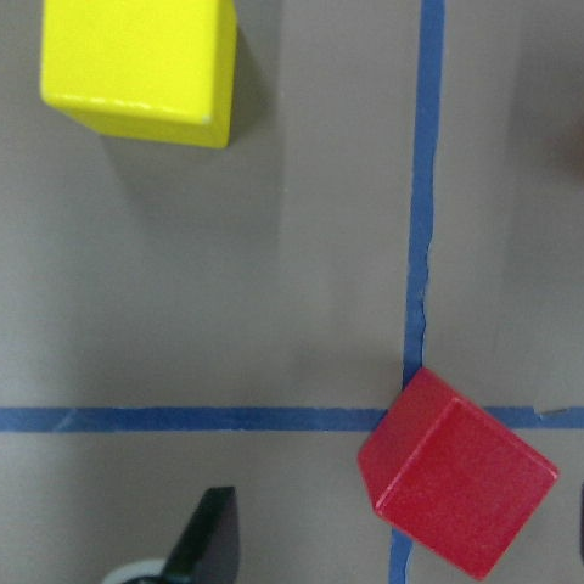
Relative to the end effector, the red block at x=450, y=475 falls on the right.
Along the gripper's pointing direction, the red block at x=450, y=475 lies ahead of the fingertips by 51 mm.
